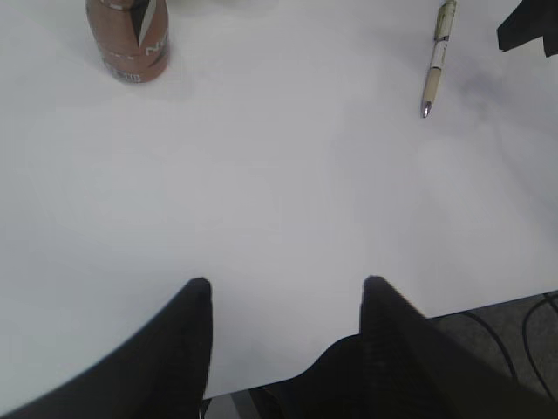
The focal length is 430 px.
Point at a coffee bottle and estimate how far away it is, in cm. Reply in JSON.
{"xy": [131, 28], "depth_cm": 29.7}
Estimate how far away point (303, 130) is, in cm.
41.1
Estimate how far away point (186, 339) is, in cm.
9.2
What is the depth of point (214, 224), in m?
0.375
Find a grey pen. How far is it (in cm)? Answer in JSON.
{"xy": [446, 13], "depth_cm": 46.7}
